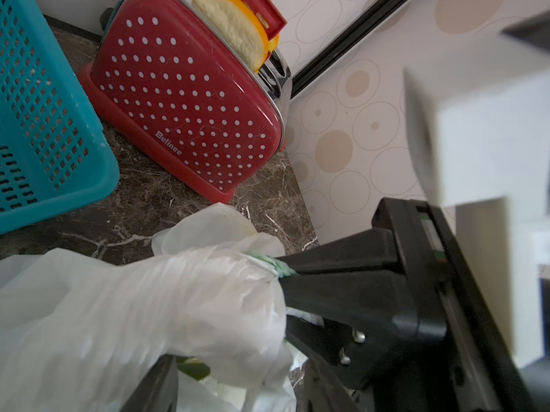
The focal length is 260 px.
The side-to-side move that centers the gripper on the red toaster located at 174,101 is 8.1 centimeters left.
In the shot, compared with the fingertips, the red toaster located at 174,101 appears higher.
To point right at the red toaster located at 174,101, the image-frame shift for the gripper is up.
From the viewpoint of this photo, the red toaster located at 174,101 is 33.4 centimeters away.
